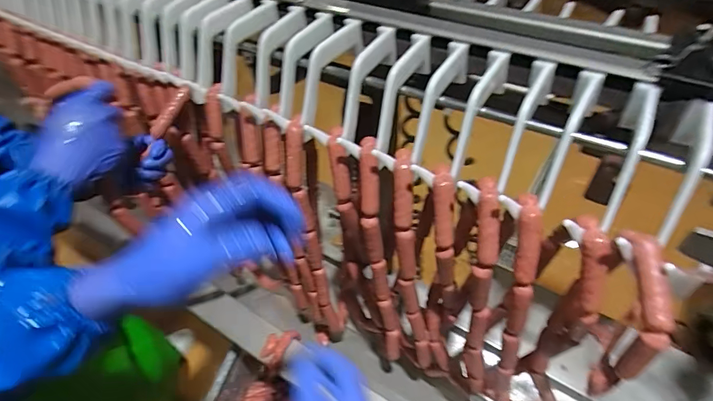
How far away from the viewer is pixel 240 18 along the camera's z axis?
588 mm

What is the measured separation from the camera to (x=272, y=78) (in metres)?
0.617

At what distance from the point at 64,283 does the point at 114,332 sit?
33.86 inches

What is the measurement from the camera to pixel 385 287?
1.977ft

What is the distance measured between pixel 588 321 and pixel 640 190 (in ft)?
1.437

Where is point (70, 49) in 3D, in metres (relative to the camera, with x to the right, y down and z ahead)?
(-0.516, -0.273, 0.732)

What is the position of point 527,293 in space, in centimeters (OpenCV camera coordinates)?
(18.3, 10.0, 43.5)

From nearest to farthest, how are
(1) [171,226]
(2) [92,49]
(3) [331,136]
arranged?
(1) [171,226], (3) [331,136], (2) [92,49]

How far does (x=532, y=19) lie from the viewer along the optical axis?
518 mm

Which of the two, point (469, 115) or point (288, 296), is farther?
point (288, 296)

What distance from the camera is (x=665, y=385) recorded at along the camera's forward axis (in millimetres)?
746

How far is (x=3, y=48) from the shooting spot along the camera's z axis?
83.9cm

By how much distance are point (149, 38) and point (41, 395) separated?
796 millimetres

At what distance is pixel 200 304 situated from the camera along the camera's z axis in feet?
2.862

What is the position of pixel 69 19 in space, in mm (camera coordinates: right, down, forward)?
(-534, -337, 755)

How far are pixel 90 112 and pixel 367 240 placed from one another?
0.380 metres

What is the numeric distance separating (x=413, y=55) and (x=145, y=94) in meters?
0.468

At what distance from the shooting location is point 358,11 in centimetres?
55.0

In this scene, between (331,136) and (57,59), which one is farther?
(57,59)

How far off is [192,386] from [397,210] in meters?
1.185

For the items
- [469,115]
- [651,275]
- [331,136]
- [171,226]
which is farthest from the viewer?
[331,136]

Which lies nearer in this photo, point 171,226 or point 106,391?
point 171,226

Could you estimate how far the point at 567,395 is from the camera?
2.610 feet
